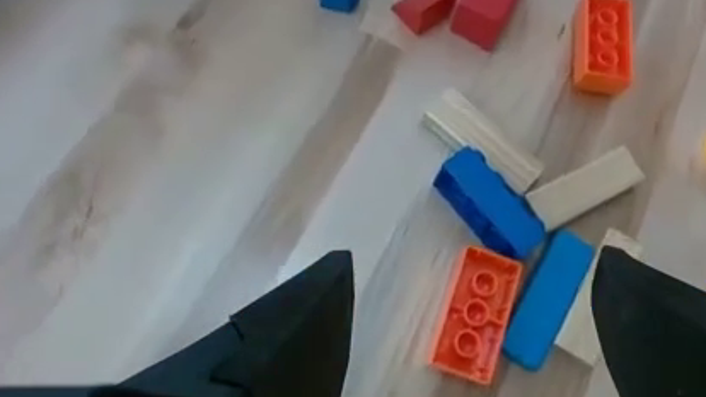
Q: Please verify whether the lens is less than 20 cm from pixel (577, 241).
A: no
Q: What distance separates pixel (393, 137) from the camera? Answer in a sentence.
A: Measured from the camera, pixel (393, 137) is 32.9 cm away.
Q: Work out how far pixel (520, 367) is from the camera's viewpoint. Answer in a sentence.
A: Looking through the camera, pixel (520, 367) is about 28.9 cm away.
Q: Looking at this photo, what's the depth of pixel (500, 183)? Answer in a sentence.
A: Pixel (500, 183) lies at roughly 28.9 cm from the camera.
Q: Give the depth of pixel (256, 28) relative to the camera. Answer in a sentence.
A: Relative to the camera, pixel (256, 28) sits at a depth of 34.9 cm.
Q: What's the spatial distance between pixel (186, 149) and pixel (256, 28)? Answer in a sentence.
A: The distance separating pixel (186, 149) and pixel (256, 28) is roughly 8.9 cm.
Q: What depth would a depth sensor at the camera report for pixel (186, 149)? Answer in a sentence.
A: From where the picture was taken, pixel (186, 149) is about 32.2 cm away.
Q: Can you tell how far pixel (297, 205) is from the camera? Answer in a sentence.
A: In this image, the depth of pixel (297, 205) is roughly 31.4 cm.
